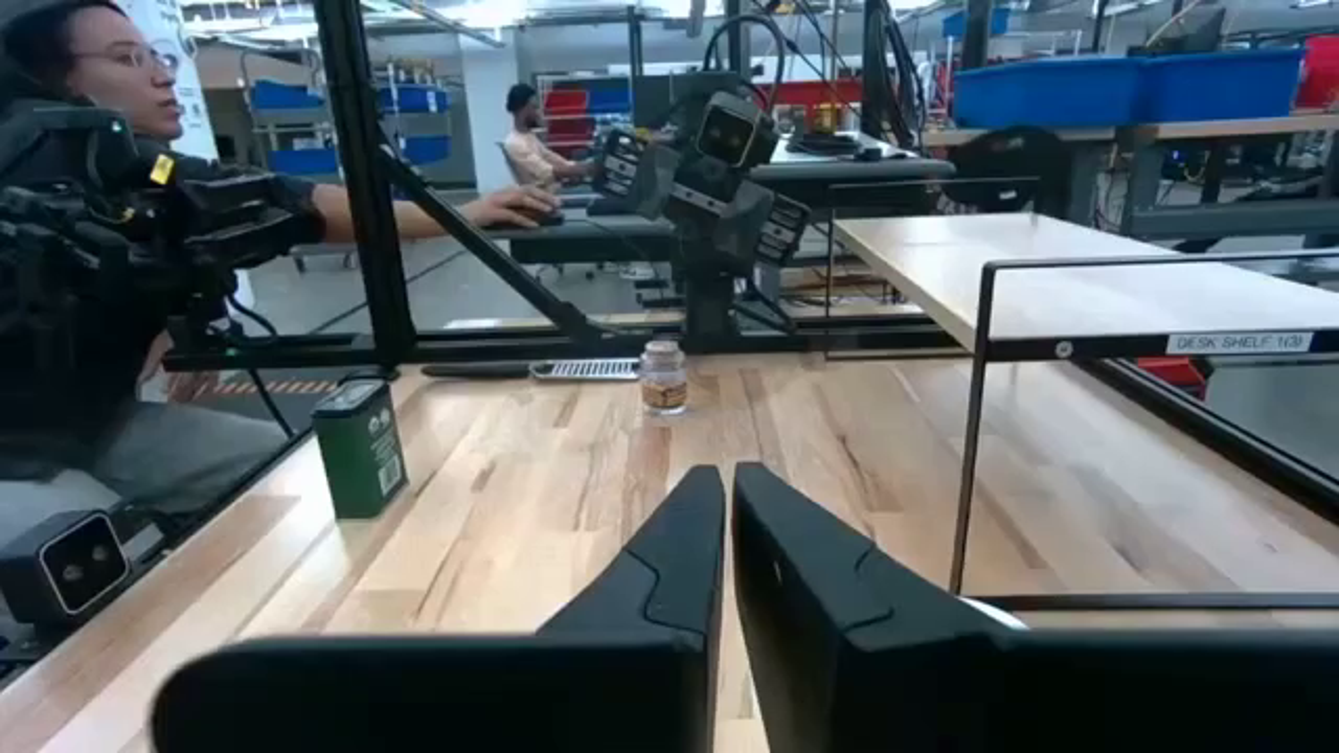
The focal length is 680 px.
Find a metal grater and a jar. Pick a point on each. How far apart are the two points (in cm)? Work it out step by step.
Metal grater: pixel (607, 369), depth ≈ 72.1 cm
Jar: pixel (662, 358), depth ≈ 60.0 cm
Gap in the image plane ≈ 5.8 cm
Depth gap = 72.1 - 60.0 = 12.1 cm
Distance = sqrt(gap in the image plane^2 + depth gap^2) = sqrt(5.8^2 + 12.1^2) = 13.4 cm
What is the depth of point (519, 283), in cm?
74.5
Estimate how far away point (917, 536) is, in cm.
41.7
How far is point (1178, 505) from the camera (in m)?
0.436
